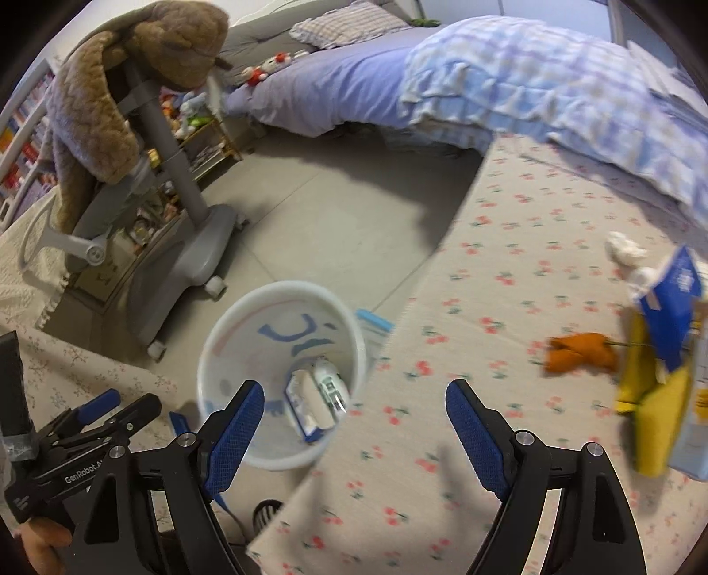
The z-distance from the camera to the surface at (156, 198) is forty-four inches.
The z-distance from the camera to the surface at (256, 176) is forty-three inches.
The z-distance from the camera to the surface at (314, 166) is thirty-eight inches.
